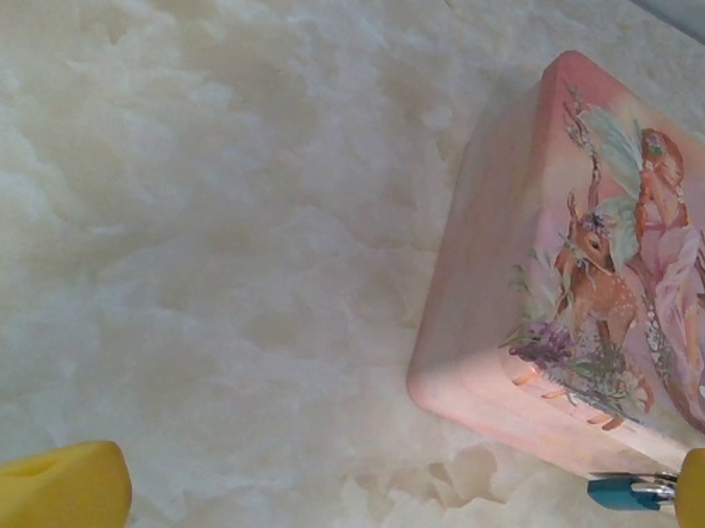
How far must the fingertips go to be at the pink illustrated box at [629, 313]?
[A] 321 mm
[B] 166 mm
[B]

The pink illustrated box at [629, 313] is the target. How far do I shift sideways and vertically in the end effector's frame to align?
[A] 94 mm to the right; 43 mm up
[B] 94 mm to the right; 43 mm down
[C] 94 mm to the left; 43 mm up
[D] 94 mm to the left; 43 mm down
[B]

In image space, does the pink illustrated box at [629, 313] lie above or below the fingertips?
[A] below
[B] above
[B]

